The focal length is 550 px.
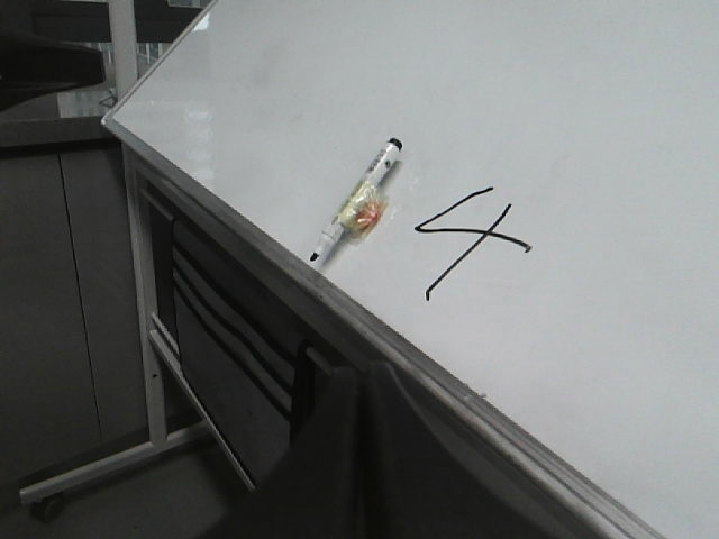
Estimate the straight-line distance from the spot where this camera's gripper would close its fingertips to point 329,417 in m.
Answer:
0.028

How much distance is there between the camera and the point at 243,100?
709mm

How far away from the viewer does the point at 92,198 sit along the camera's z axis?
101.8 cm

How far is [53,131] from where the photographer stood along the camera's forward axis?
3.056 feet

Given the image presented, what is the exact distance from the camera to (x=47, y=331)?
1.080 metres

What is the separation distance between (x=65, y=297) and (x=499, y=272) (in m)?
0.962

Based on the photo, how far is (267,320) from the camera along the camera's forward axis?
64.2 cm

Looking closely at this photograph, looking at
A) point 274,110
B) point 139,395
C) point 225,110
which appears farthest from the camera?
point 139,395

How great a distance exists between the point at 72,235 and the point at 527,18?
0.884 meters

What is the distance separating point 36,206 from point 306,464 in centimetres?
106.2

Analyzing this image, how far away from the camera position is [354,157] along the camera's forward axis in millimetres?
537

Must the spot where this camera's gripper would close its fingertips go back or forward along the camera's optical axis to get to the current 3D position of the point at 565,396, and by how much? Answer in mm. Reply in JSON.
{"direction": "forward", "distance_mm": 204}

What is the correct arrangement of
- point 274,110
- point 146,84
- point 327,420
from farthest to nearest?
point 146,84
point 274,110
point 327,420

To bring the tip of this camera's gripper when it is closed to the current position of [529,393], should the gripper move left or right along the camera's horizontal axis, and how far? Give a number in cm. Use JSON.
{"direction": "right", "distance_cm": 9.9}

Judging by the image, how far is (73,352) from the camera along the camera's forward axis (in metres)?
1.131

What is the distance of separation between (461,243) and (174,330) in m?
0.820

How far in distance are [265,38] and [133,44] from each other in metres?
0.292

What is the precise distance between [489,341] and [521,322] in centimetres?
2.4

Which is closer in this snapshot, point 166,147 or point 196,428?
point 166,147

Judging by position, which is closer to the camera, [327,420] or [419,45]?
[327,420]

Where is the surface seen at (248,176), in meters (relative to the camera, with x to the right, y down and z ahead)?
(-0.128, -0.090, 0.613)

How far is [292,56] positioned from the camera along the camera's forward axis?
27.62 inches

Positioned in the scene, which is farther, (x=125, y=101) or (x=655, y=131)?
(x=125, y=101)

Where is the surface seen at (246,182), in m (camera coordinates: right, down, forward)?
(-0.130, -0.084, 0.610)

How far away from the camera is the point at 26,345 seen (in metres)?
1.067

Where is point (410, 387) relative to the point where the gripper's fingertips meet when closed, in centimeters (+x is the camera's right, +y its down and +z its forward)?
(3.2, 5.8, 26.3)

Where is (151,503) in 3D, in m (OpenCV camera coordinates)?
(-0.495, 0.571, 1.290)
